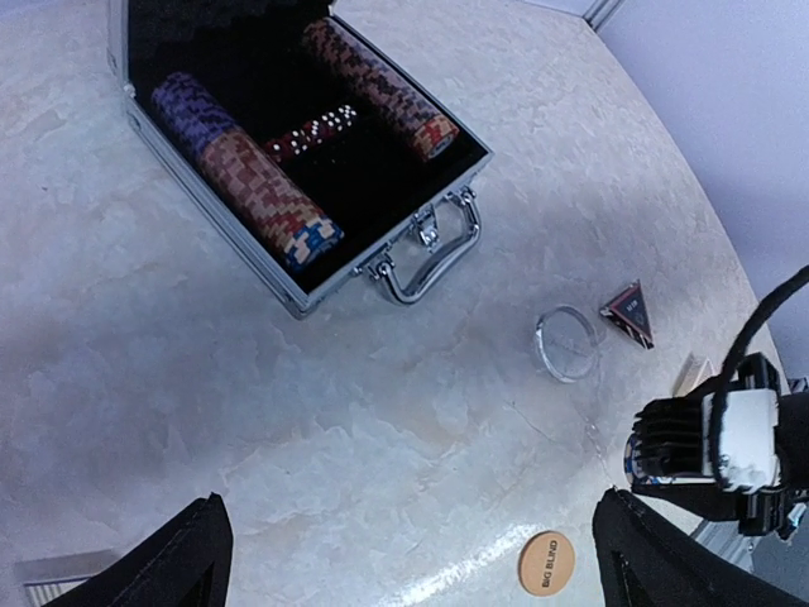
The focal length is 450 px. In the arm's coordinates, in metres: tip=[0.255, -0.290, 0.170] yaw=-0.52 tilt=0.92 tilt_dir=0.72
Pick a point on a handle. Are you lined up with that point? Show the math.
Handle: pixel (448, 256)
Going straight down, the gripper lands at: (301, 498)
Offset right in the picture ≈ 0.095 m
Offset up in the picture ≈ 0.165 m
Picture right, in the arm's axes = (cos(yaw), sin(yaw)) = (cos(-0.52), sin(-0.52)) = (0.868, -0.497)
Picture up, in the arm's axes = (-sin(yaw), cos(yaw)) = (0.497, 0.868)
Move = offset right × picture right + offset up × picture up = 0.095 × (0.868, -0.497) + 0.165 × (0.497, 0.868) = (0.164, 0.096) m
Goal = tip + move = (0.255, -0.290) + (0.164, 0.096) = (0.419, -0.194) m
Distance to move = √(0.164² + 0.096²) = 0.190 m
Lined up (within 0.02 m)? 0.190 ≥ 0.02, so no
